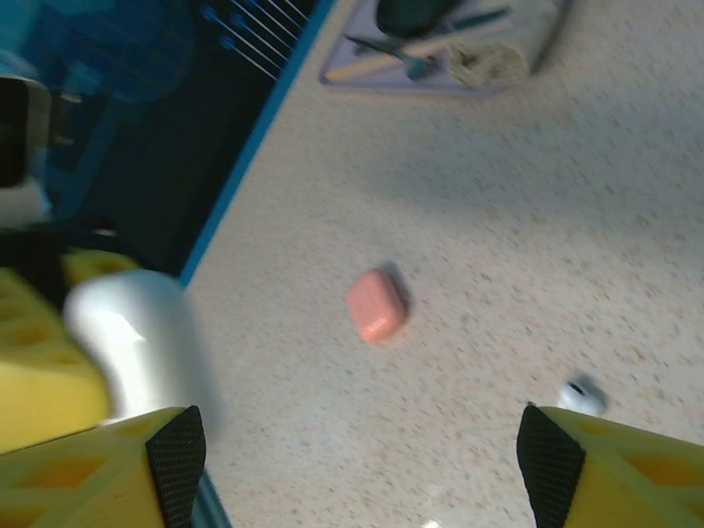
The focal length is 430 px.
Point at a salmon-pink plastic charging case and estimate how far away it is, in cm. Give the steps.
Location: (377, 308)
Opposite edges: (352, 317), (398, 294)
Apparent size = √((398 − 352)² + (317 − 294)²) = 51 px
True size ≈ 4.4 cm
Distance from the camera = focal length × true size ÷ apparent size = 430 × 4.4 ÷ 51 = 37.1 cm
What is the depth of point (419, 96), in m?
0.43
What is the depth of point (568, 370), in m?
0.25
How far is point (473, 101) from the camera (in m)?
0.38
